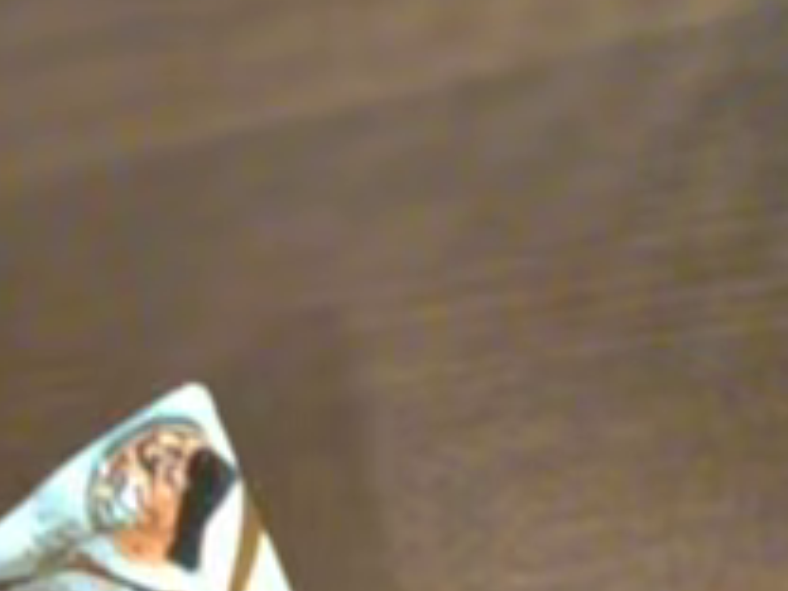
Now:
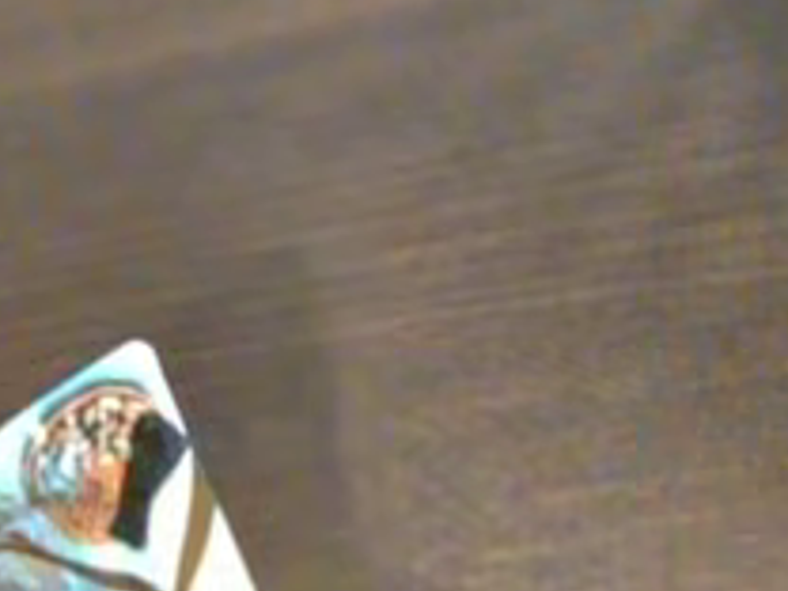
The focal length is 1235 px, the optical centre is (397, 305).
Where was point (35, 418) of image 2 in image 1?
[101, 452]
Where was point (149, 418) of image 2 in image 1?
[203, 453]
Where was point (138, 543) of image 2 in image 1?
[192, 566]
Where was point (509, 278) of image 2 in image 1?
[527, 332]
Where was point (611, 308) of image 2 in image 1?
[620, 359]
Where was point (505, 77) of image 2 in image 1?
[524, 151]
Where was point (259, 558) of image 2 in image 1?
[301, 581]
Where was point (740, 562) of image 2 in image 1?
[736, 588]
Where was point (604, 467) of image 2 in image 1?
[613, 502]
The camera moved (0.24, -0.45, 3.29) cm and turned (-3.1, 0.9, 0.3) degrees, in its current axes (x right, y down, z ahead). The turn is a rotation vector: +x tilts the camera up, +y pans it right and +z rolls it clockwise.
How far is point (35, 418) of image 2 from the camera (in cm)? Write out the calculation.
In image 1: (101, 452)
Lens distortion: small
Without the rotation = (101, 452) rotated by (3.1, -0.9, -0.3) degrees = (83, 387)
Parallax in x = 83 - 35 = 48 px
Pixels from centre = 83 - 397 = -314 px
Depth = (focal length * move right - pixels from centre * move ahead) / parallax = (1235 * 0.24 - (-314) * 3.29) / 48 = (296.4 - (-1033.06)) / 48 = 1329.46 / 48 = 27.7 cm
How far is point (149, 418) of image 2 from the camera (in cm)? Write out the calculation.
In image 1: (203, 453)
Lens distortion: small
Without the rotation = (203, 453) rotated by (3.1, -0.9, -0.3) degrees = (185, 387)
Parallax in x = 185 - 149 = 36 px
Pixels from centre = 185 - 397 = -212 px
Depth = (focal length * move right - pixels from centre * move ahead) / parallax = (1235 * 0.24 - (-212) * 3.29) / 36 = (296.4 - (-697.48)) / 36 = 993.88 / 36 = 27.6 cm
